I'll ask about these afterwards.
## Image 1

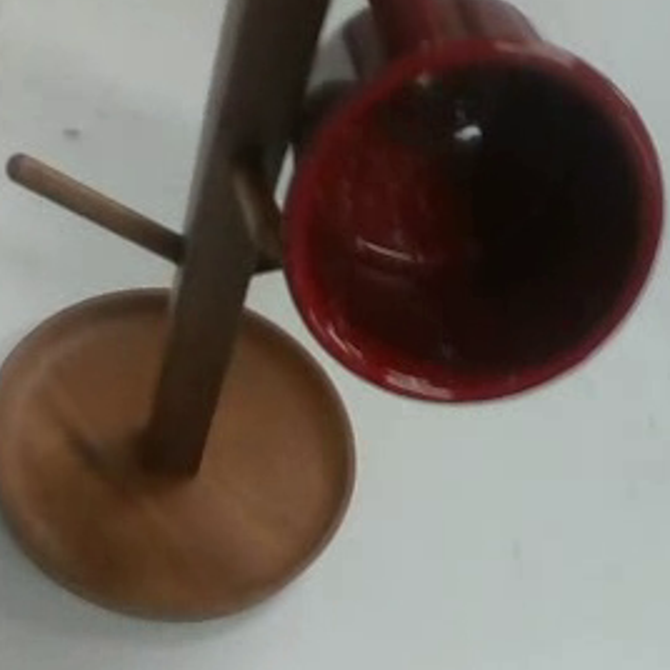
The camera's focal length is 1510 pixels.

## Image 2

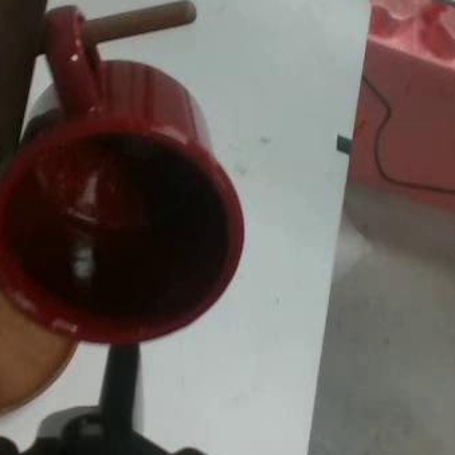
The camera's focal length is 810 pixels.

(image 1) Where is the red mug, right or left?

right

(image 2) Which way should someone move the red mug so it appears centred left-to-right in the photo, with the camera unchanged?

right

